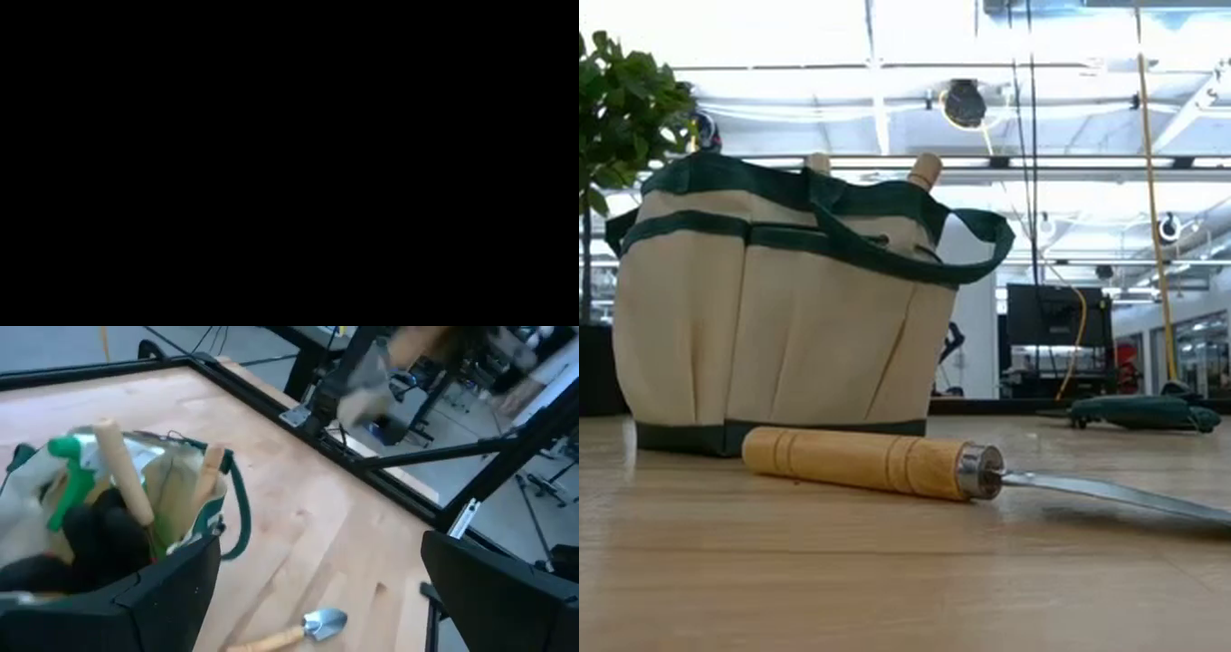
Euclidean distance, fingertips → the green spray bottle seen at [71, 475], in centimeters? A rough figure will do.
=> About 20 cm.
